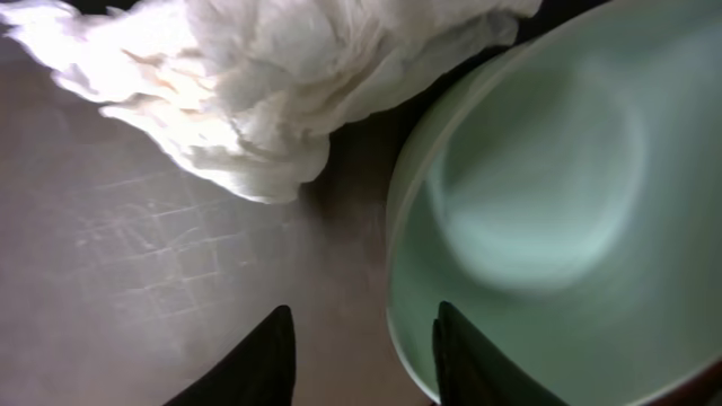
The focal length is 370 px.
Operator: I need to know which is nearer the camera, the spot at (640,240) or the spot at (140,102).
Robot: the spot at (140,102)
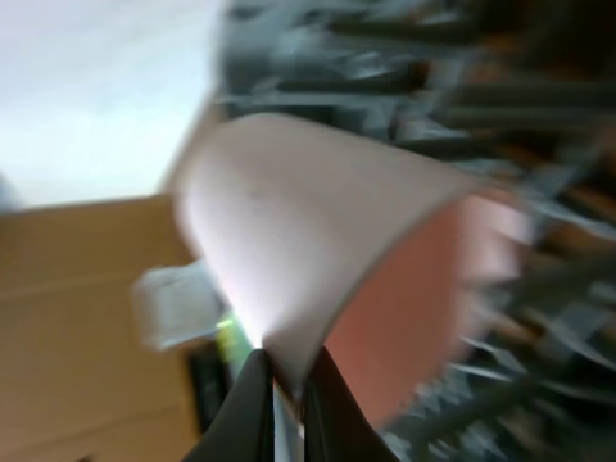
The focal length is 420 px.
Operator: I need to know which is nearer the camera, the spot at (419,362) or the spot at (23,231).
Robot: the spot at (419,362)
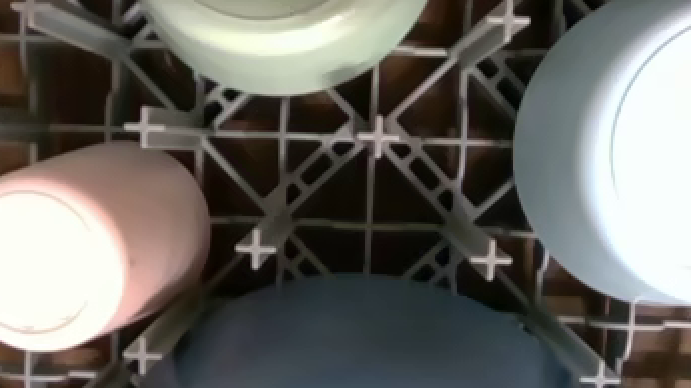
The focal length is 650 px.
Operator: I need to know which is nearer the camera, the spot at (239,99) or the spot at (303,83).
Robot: the spot at (303,83)
